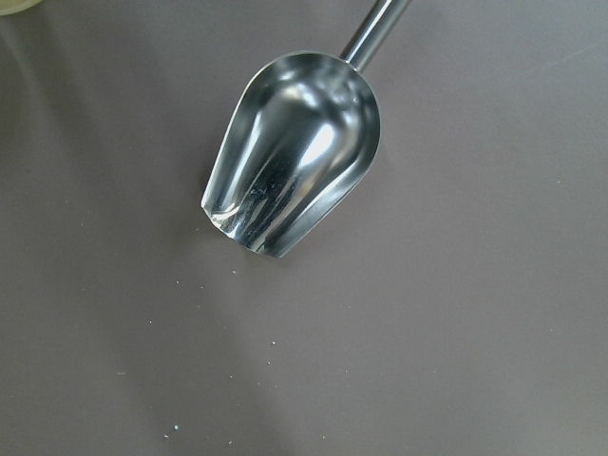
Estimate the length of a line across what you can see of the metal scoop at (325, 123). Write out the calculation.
Physical size ≈ 9.4 cm
Edge pixels: (244, 93), (377, 143)
Size in pixels = sqrt((377 - 244)^2 + (143 - 93)^2) = 142 px
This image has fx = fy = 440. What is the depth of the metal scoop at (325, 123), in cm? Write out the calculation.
Depth = focal length * physical size / size in pixels = 440 * 9.4 / 142 = 29.1 cm
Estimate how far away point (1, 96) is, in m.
0.320
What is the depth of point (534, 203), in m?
0.337
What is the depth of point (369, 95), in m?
0.280
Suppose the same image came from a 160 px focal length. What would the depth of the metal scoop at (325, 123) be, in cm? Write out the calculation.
Depth = focal length * physical size / size in pixels = 160 * 9.4 / 142 = 10.6 cm
